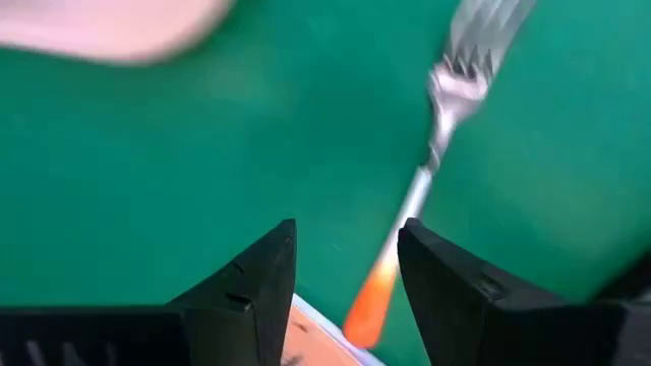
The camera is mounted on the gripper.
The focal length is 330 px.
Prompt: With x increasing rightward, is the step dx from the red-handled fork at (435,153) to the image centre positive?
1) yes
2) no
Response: 2) no

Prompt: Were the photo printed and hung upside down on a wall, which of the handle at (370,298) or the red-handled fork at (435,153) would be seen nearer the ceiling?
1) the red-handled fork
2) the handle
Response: 2) the handle

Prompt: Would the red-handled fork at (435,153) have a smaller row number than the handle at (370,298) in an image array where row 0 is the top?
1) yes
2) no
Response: 1) yes

